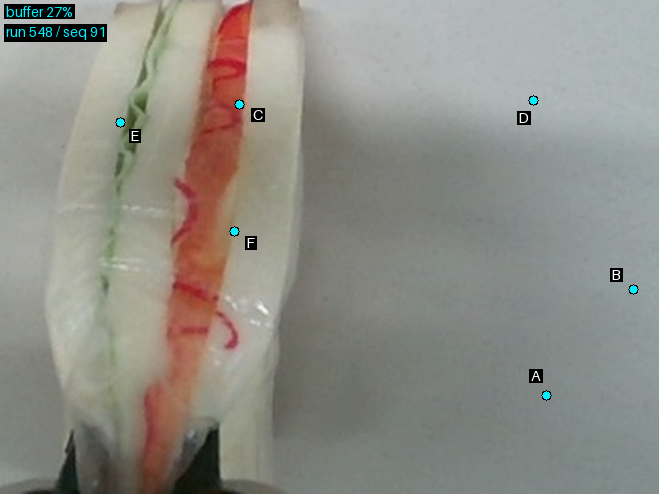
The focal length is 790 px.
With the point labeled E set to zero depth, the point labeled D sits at 6.4 centimeters.
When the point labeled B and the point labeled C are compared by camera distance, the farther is the point labeled B.
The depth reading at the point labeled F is 14.6 centimeters.
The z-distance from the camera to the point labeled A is 25.4 centimeters.
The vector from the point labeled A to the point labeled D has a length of 9.1 centimeters.
